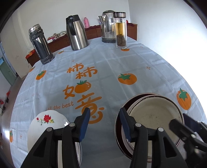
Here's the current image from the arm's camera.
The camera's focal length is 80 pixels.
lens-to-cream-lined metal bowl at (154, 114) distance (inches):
4.9
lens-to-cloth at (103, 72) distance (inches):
11.1
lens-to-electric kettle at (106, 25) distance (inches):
16.1
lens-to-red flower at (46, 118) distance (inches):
6.2
